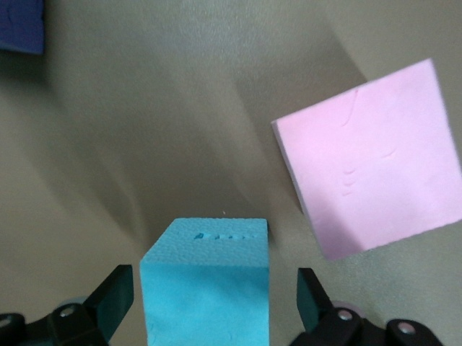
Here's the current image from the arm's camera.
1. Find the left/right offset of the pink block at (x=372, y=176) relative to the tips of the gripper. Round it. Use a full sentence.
Measured sideways from the fingers, the position of the pink block at (x=372, y=176) is 6 cm to the right.
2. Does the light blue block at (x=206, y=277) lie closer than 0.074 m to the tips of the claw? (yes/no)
yes
